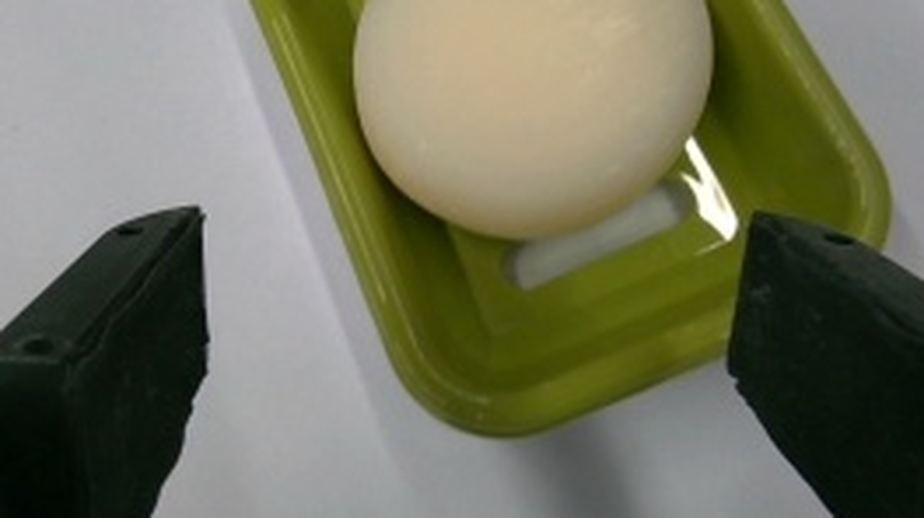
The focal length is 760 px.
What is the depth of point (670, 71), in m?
0.131
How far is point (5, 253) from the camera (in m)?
0.191
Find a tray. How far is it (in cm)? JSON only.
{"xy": [775, 127], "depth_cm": 15.0}
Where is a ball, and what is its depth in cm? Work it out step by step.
Pixel: (537, 57)
Endpoints: (373, 149), (706, 2)
Apparent span = √((706 - 373)² + (149 - 2)²) = 364 px
Real span ≈ 6.6 cm
Depth = focal length × real span / apparent span = 760 × 6.6 / 364 = 13.8 cm
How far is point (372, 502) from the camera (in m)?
0.164
